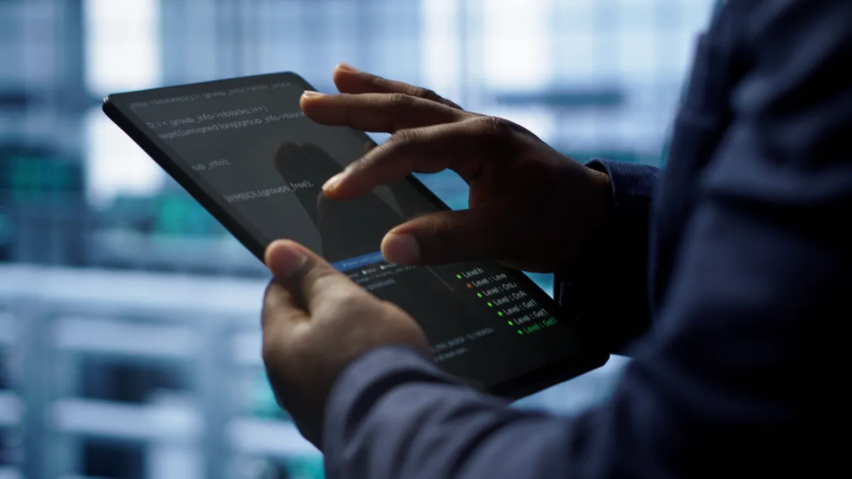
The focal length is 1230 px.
Query: How big is the tablet at (287, 202) along its longest side in metres?
Result: 0.250
Query: Checking: how far is the tablet at (287, 202) from my camera right now in metres?
Result: 0.566
